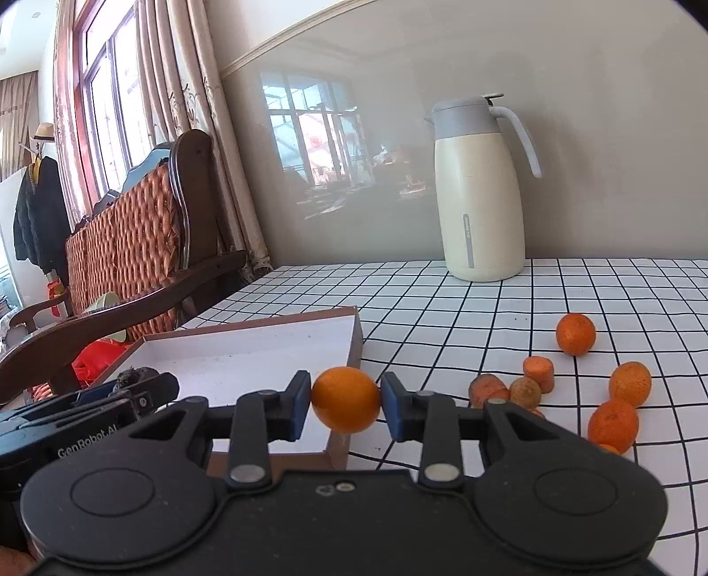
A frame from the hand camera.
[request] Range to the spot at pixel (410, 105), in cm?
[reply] Maybe 52.4 centimetres.
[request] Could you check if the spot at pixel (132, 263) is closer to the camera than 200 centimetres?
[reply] Yes
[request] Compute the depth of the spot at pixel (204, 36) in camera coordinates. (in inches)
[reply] It's 23.4 inches away.
